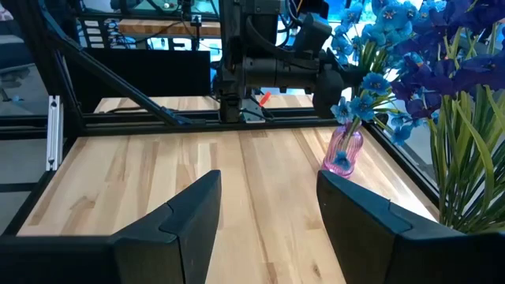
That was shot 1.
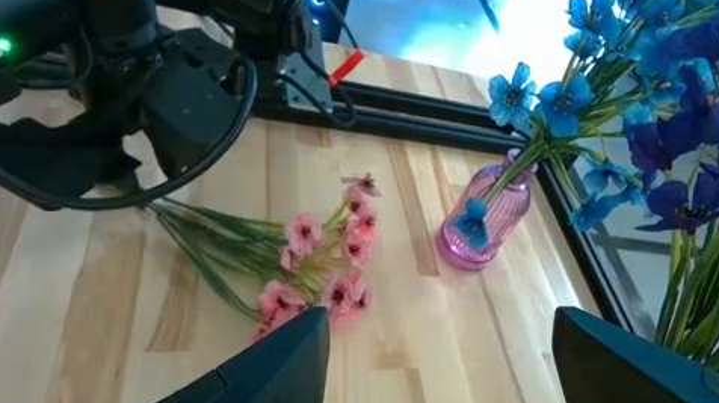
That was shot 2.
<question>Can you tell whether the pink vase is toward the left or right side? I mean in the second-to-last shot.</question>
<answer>right</answer>
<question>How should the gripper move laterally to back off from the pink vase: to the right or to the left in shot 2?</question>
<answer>left</answer>
